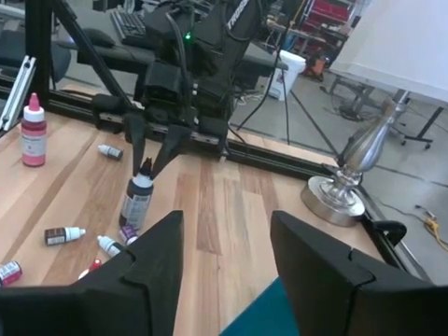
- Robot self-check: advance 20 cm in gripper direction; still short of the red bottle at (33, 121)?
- Yes.
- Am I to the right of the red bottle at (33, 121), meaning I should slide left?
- Yes.
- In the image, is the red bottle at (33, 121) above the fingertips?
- Yes.
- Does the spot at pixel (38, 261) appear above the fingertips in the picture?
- No.
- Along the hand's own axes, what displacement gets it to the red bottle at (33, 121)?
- 25.7 cm to the left, 3.6 cm down, 35.0 cm forward.
